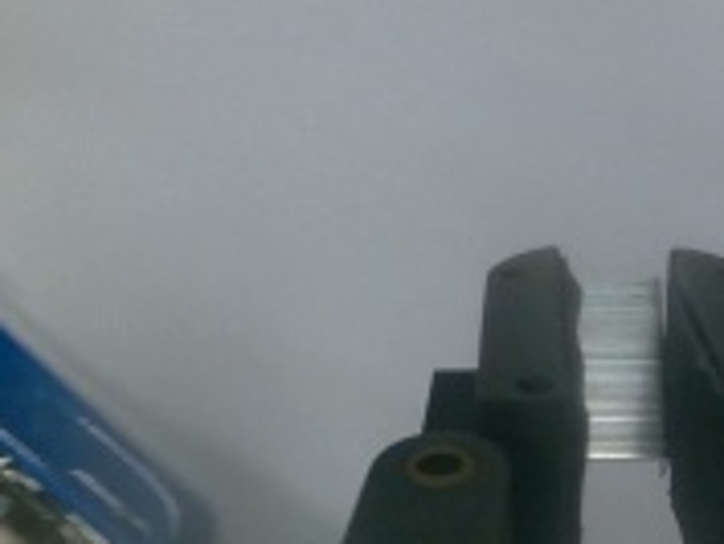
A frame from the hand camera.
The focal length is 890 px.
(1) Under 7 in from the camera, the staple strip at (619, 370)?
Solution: yes
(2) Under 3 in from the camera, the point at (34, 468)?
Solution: no
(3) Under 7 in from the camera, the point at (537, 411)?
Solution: yes
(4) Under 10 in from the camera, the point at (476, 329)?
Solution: yes
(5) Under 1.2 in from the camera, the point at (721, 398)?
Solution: no
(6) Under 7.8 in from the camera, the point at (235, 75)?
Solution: no
